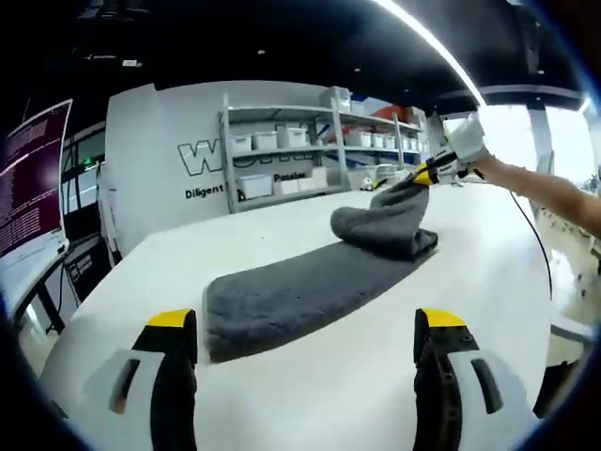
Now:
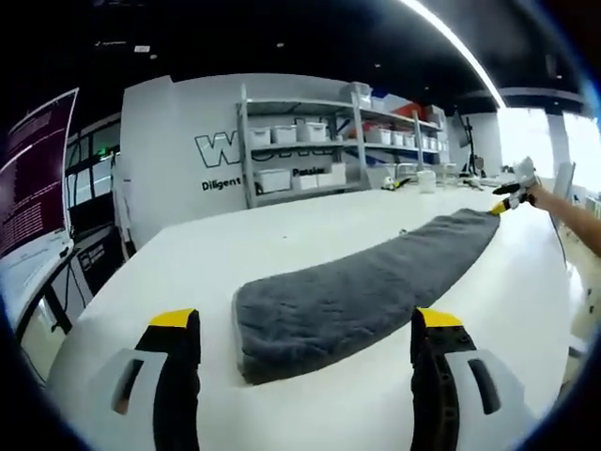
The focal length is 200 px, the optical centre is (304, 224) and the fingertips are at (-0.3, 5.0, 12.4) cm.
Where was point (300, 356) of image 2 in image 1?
[259, 334]
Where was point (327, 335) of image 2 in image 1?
[285, 317]
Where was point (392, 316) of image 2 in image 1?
[347, 299]
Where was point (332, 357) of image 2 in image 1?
[290, 335]
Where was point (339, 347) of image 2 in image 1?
[294, 326]
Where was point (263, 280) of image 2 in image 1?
[232, 275]
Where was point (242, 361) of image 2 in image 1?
[208, 341]
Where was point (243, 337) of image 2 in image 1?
[210, 322]
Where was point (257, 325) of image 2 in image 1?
[223, 312]
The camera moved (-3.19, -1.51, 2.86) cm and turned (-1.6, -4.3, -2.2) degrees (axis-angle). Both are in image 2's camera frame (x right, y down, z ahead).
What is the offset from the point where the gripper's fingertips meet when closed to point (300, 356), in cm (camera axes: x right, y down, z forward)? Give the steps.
Match in image 1: (259, 334)
Lens distortion: too large to triangulate
Depth ≈ 13.9 cm
Right of the camera ≈ -0.3 cm
Down from the camera ≈ 10.9 cm
Offset = (right, down, depth) − fingertips = (-0.3, 10.9, 13.9) − (-0.3, 5.0, 12.4) = (0.0, 5.9, 1.5) cm
Between the fingers? no
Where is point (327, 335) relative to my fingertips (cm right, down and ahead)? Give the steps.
Match in image 1: (285, 317)
Lens distortion: too large to triangulate
Depth ≈ 16.7 cm
Right of the camera ≈ 2.2 cm
Down from the camera ≈ 10.5 cm
Offset = (right, down, depth) − fingertips = (2.2, 10.5, 16.7) − (-0.3, 5.0, 12.4) = (2.5, 5.5, 4.3) cm
Between the fingers? no
